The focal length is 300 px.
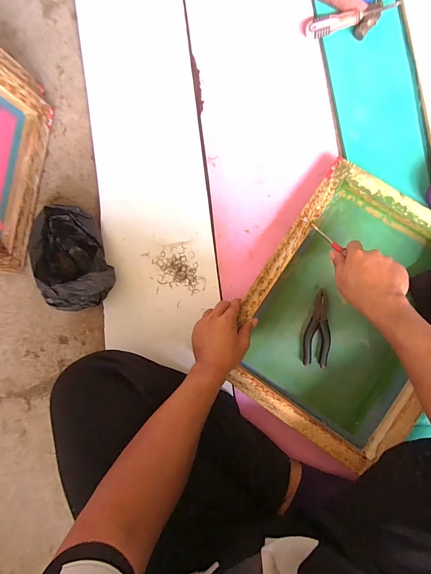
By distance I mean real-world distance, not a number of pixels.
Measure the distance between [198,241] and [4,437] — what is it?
55.9 cm

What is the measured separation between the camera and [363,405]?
1.796 feet

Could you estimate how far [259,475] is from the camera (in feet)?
1.67

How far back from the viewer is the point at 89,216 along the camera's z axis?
0.62m

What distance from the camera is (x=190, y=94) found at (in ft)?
2.11

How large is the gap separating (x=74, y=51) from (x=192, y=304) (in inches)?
24.18

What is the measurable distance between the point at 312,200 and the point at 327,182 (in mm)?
45

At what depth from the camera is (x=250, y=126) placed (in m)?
0.64

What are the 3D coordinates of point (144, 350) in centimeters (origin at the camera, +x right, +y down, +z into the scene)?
(-13.8, 12.5, 60.9)

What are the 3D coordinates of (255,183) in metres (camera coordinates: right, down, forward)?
(0.083, -0.212, 0.615)

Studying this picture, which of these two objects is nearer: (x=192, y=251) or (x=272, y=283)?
(x=272, y=283)

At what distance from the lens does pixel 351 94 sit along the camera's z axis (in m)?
0.60

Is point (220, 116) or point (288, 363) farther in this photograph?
point (220, 116)

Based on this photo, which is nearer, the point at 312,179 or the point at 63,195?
the point at 312,179

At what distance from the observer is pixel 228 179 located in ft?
2.03

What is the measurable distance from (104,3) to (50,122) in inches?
10.89

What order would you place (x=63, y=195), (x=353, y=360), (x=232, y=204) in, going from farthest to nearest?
(x=63, y=195)
(x=232, y=204)
(x=353, y=360)

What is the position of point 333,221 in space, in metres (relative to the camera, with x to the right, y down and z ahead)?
(0.235, -0.129, 0.584)

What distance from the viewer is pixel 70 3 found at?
0.69 metres

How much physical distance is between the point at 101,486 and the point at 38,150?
638 millimetres

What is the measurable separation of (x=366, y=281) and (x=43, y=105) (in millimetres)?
714

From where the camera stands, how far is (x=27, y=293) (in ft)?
2.22

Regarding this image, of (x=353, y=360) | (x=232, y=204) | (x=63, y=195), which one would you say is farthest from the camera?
(x=63, y=195)
